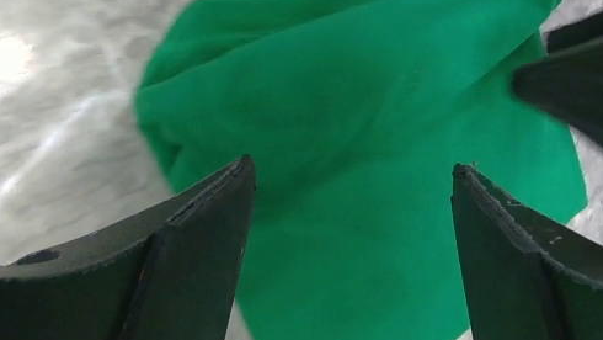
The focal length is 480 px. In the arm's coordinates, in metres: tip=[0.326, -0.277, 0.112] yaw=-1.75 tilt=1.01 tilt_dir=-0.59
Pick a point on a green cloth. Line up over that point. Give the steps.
Green cloth: pixel (357, 88)
Where the gripper would land: (263, 154)
Error right in the image ≈ 0.044 m
Error up in the image ≈ 0.031 m
Image right, in the arm's axes = (cos(yaw), sin(yaw)) = (cos(-1.75), sin(-1.75)) = (-0.178, -0.984)
Image up, in the arm's axes = (-sin(yaw), cos(yaw)) = (0.984, -0.178)
Move = error right * image right + error up * image up = 0.044 * (-0.178, -0.984) + 0.031 * (0.984, -0.178) = (0.023, -0.049) m
New position = tip + move = (0.326, -0.277) + (0.023, -0.049) = (0.349, -0.326) m
Distance to move = sqrt(0.023^2 + (-0.049)^2) = 0.054 m
Lined up to begin with (within 0.02 m)? 0.054 >= 0.02, so no
